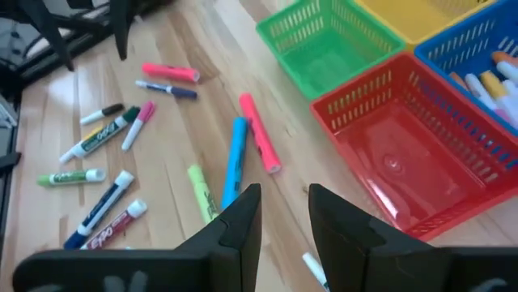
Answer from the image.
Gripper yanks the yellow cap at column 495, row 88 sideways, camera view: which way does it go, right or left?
Left.
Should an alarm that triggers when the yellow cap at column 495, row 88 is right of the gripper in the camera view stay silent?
No.
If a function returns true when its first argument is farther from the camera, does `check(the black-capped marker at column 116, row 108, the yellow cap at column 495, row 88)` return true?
Yes.
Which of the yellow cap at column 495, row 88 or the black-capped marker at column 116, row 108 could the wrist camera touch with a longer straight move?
The black-capped marker.
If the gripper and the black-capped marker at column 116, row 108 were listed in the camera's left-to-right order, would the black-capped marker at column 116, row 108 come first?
Yes.
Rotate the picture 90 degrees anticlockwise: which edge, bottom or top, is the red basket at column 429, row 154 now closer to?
Top.
